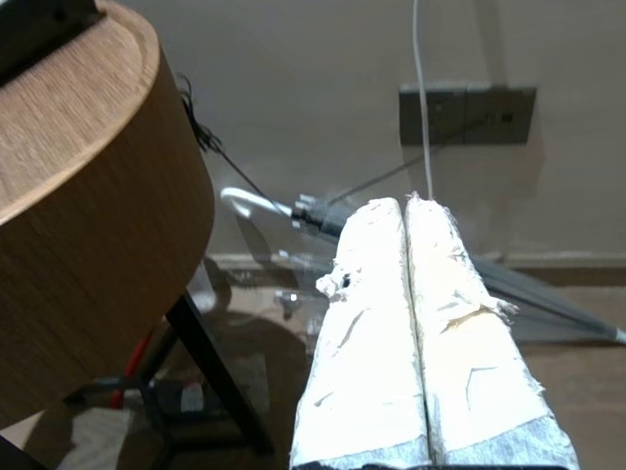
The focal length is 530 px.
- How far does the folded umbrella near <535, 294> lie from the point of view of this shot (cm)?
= 81.1
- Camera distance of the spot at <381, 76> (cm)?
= 67.1
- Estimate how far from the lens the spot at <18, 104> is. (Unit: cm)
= 40.9
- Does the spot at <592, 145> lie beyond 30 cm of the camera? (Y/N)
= Y.
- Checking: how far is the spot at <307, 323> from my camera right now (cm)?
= 94.7
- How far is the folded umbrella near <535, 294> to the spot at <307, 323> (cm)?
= 39.5
